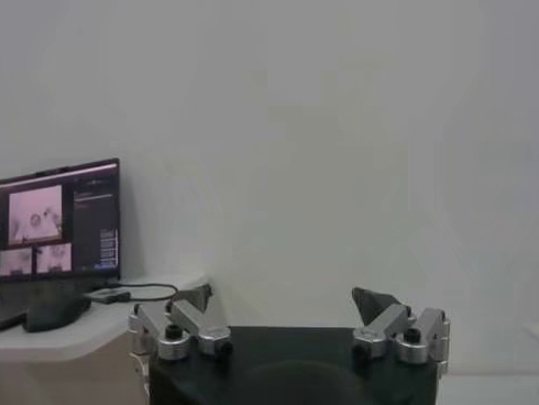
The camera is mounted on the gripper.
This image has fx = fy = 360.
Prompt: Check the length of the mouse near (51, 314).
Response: Roughly 8 centimetres.

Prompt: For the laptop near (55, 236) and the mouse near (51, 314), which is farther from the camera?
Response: The laptop.

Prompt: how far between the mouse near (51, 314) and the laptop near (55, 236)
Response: Roughly 35 centimetres.

